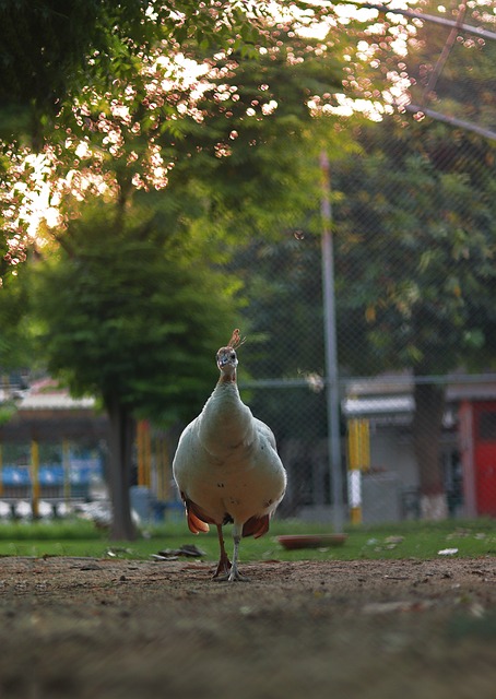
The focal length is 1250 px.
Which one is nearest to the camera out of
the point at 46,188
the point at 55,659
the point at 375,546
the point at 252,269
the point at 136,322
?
the point at 55,659

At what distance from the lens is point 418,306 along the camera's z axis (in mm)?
18453

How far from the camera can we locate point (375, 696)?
2754 millimetres

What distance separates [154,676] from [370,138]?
14965 mm

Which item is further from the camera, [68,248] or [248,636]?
[68,248]

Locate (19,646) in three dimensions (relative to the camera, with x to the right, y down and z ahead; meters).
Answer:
(-0.68, 0.89, 3.72)

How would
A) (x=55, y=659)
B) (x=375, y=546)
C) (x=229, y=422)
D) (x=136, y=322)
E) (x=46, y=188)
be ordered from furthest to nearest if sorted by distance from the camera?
(x=136, y=322), (x=375, y=546), (x=46, y=188), (x=229, y=422), (x=55, y=659)

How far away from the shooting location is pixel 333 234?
17578 millimetres

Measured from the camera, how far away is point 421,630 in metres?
3.76

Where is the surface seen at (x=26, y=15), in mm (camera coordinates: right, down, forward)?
(-1265, -1909, 7121)

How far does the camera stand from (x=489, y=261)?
18.4m

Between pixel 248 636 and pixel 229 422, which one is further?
pixel 229 422

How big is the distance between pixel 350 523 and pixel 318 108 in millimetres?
5124

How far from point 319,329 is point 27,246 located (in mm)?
9058

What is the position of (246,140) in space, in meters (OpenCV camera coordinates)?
(-0.01, -1.88, 11.16)

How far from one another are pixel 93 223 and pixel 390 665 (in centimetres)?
1141

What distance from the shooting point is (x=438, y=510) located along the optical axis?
17.9m

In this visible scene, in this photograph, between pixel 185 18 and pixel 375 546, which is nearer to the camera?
pixel 185 18

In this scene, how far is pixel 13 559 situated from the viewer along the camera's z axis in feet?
34.0

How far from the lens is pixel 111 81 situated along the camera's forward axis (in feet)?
25.7

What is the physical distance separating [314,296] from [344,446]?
4.07m

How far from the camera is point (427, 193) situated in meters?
17.8

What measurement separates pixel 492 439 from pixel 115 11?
1471 centimetres
